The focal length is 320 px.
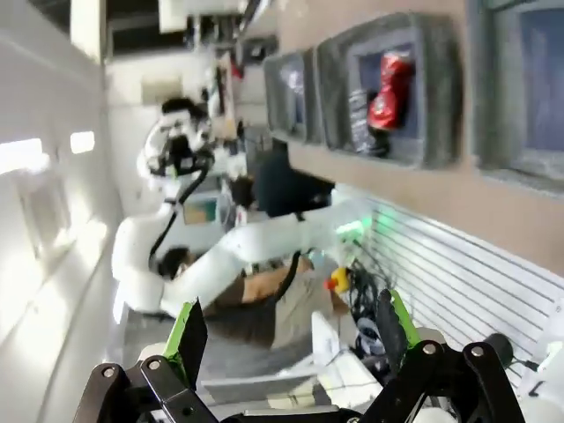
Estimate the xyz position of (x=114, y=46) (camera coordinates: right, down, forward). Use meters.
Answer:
(-2.962, -3.103, 4.647)

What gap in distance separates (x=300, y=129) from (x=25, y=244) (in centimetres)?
237.2

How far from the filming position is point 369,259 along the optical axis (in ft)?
3.12

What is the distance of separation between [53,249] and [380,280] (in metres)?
2.84

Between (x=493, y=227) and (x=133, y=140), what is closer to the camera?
(x=493, y=227)

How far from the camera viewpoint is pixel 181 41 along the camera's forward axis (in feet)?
16.27

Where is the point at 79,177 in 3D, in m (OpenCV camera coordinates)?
(-2.436, -0.514, 3.388)

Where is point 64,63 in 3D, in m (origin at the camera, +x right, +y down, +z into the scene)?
(-2.681, -1.955, 3.039)

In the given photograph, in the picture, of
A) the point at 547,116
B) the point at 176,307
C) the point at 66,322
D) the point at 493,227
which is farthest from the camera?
the point at 66,322

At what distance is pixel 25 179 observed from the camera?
2130 mm

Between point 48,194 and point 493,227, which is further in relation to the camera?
point 48,194

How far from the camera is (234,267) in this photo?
0.88 m

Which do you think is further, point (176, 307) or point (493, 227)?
point (176, 307)

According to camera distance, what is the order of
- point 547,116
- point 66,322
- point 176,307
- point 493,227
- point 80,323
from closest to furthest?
point 547,116 → point 493,227 → point 176,307 → point 66,322 → point 80,323

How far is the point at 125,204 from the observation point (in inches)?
197.76

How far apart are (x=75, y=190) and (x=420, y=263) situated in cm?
367.4

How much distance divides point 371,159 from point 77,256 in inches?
135.21

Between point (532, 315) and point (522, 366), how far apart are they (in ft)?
0.34

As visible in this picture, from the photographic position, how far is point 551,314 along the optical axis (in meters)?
0.39

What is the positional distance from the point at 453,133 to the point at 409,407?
0.41 m

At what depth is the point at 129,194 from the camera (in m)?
5.02

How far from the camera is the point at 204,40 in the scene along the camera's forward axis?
4.46 meters

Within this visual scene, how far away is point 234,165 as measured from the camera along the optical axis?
8.532 ft
